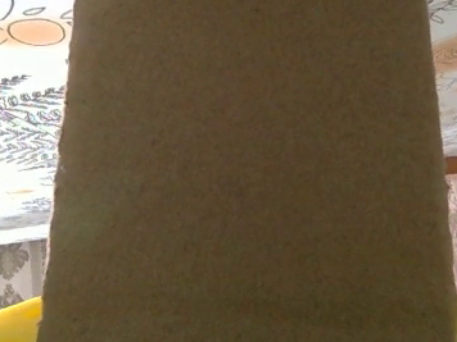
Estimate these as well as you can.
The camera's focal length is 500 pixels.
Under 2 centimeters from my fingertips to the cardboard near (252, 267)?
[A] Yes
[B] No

B

